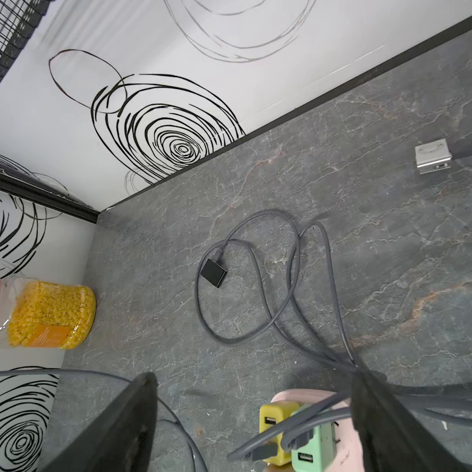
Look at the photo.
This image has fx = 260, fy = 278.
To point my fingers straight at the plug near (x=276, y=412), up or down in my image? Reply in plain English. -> Should be down.
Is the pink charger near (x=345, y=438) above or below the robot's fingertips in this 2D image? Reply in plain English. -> In the 2D image, the pink charger near (x=345, y=438) is below the robot's fingertips.
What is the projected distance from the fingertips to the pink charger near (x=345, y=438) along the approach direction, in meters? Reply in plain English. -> 0.077 metres.
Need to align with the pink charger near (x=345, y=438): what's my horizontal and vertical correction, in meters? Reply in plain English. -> Roughly 0.082 metres to the right and 0.175 metres down.
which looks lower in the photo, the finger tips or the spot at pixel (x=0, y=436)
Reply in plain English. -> The spot at pixel (x=0, y=436) is lower in the photo.
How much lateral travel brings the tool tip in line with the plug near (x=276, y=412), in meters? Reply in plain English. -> That's 0.018 metres to the right.
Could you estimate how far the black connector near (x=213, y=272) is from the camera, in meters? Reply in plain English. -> That's 0.418 metres.
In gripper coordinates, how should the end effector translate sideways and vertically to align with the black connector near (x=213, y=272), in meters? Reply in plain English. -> To line the gripper up with the black connector near (x=213, y=272) in its own frame, it should move 0.068 metres to the left and 0.148 metres down.
